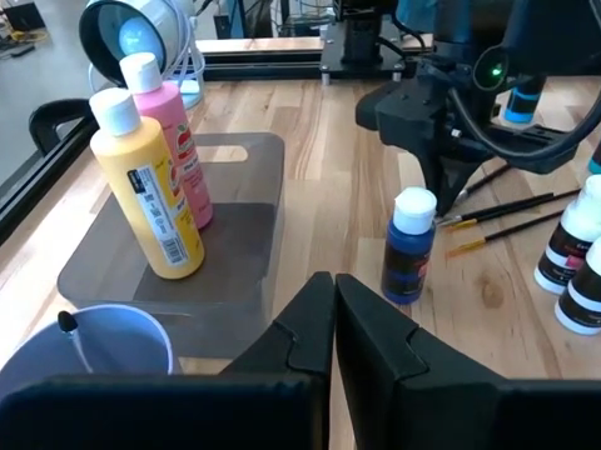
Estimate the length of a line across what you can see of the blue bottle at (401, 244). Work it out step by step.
Real size: about 3.1 cm
Endpoints: (386, 243), (430, 248)
Size in the image = sqrt((430 - 386)^2 + (248 - 243)^2) = 44 px
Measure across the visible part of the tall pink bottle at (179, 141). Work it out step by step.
Real size: about 15.6 cm
Endpoints: (136, 54), (212, 206)
Size in the image = sqrt((212 - 136)^2 + (206 - 54)^2) = 170 px
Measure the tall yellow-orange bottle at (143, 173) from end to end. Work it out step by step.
Real size: about 16.2 cm
Endpoints: (102, 90), (193, 271)
Size in the image = sqrt((193 - 102)^2 + (271 - 90)^2) = 203 px
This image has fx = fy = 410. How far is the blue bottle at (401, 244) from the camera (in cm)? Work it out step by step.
Distance = focal length * real size / size in the image = 410 * 3.1 / 44 = 28.9 cm
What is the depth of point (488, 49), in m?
0.27
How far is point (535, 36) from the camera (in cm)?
23.2
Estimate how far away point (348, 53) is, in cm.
62.1
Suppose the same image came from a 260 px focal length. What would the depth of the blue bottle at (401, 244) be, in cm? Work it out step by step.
Distance = focal length * real size / size in the image = 260 * 3.1 / 44 = 18.3 cm
